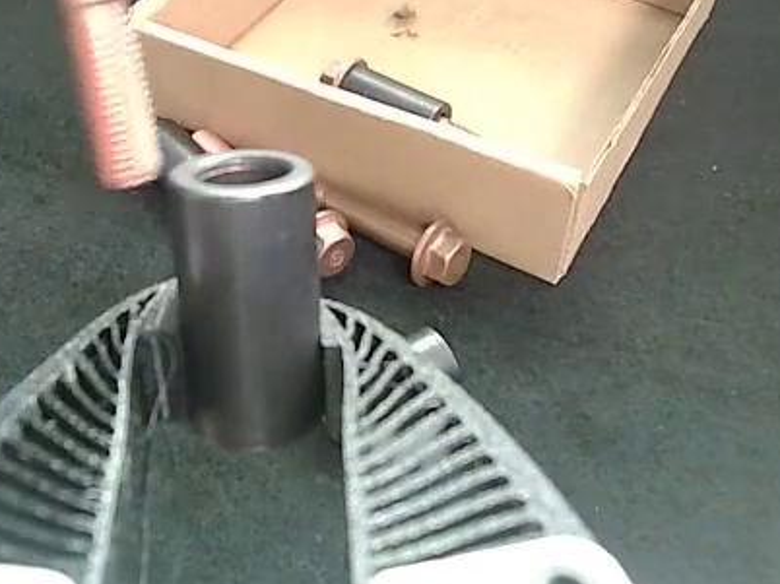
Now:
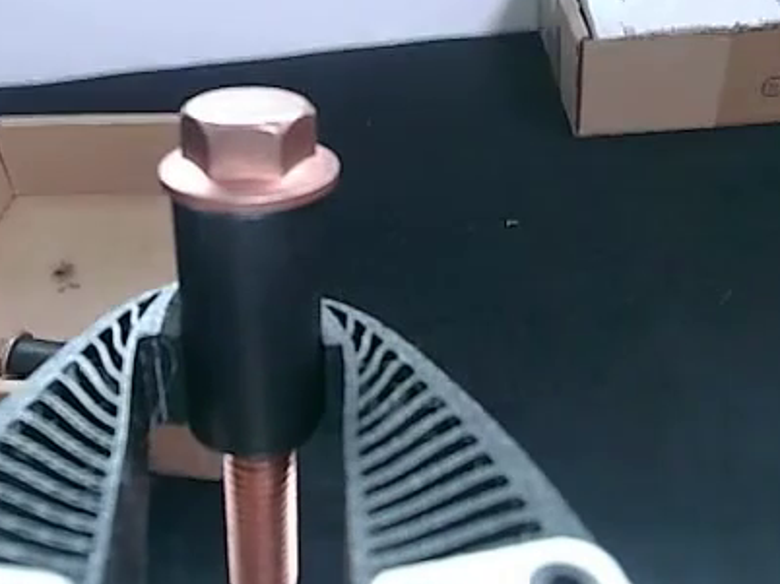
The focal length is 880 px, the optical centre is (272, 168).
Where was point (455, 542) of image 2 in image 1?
on the gripper
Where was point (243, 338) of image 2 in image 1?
moved
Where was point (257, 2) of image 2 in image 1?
out of view
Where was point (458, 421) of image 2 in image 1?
on the gripper
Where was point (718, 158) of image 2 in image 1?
out of view
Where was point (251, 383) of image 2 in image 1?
moved
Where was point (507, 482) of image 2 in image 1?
on the gripper
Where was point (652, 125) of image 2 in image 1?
out of view
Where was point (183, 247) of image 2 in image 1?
on the gripper
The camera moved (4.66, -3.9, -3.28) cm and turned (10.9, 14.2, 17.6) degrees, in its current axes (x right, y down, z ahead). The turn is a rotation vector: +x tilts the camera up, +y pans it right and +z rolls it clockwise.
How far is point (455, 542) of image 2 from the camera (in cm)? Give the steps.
Same point in image 1: it moves with the camera, so can't triangulate
Depth by eye ≈ 8.6 cm
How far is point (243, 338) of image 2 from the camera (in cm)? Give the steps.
Same point in image 1: it moved, so can't triangulate
Depth by eye ≈ 11.3 cm
